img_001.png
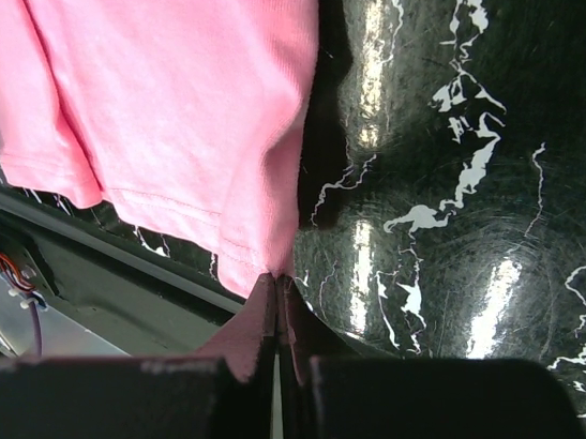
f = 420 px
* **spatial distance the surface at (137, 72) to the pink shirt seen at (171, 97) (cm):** 1.8
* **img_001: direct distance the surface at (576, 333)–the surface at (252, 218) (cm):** 11.0
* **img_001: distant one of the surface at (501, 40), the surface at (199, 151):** surface at (199, 151)
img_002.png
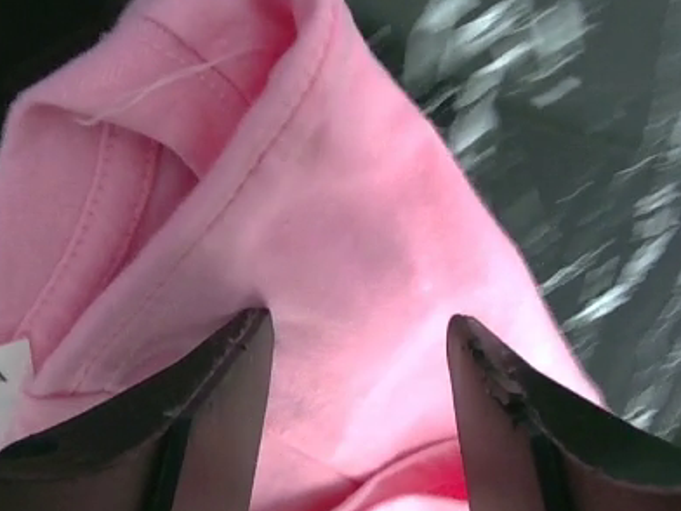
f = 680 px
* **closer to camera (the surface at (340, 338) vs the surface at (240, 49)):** surface at (240, 49)
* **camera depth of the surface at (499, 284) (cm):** 17.1
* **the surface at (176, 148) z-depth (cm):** 12.5
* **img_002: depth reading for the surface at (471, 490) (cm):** 11.9
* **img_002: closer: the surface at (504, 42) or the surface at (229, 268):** surface at (229, 268)
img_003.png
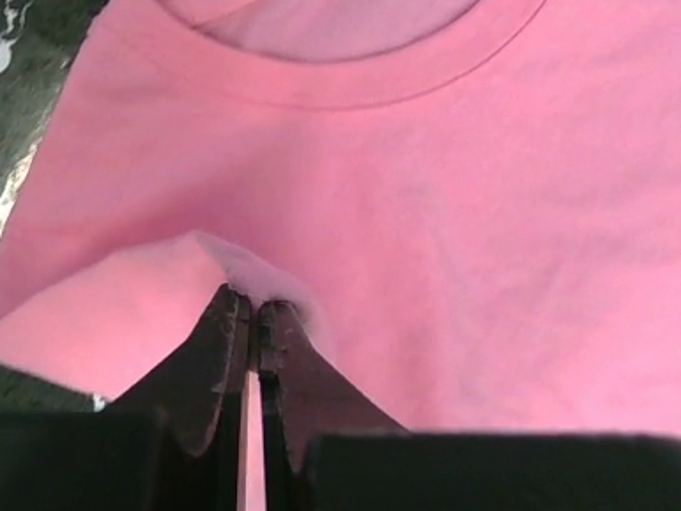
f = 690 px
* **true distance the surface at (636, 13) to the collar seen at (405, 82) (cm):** 9.2
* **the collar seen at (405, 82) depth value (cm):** 25.4
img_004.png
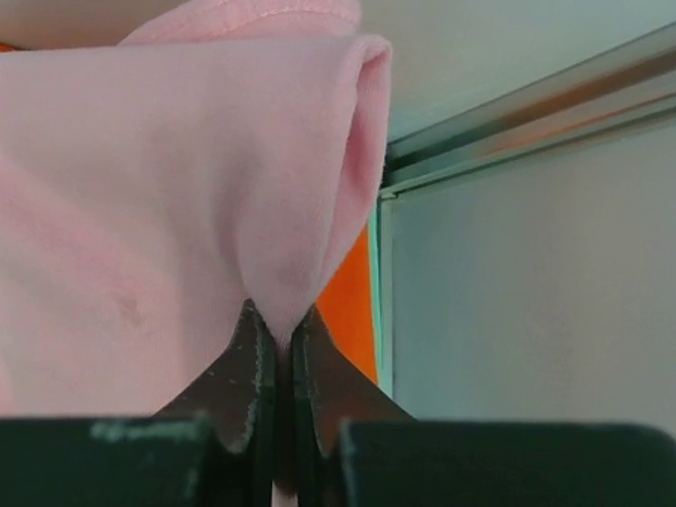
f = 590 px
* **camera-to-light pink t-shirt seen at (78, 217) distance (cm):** 16.9
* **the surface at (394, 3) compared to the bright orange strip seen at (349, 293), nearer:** surface at (394, 3)
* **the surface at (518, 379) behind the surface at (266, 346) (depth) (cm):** 21.3
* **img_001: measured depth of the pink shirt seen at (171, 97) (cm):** 16.0
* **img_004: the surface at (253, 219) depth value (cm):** 13.7
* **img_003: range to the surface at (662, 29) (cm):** 26.9
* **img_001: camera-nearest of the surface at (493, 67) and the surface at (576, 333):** surface at (493, 67)
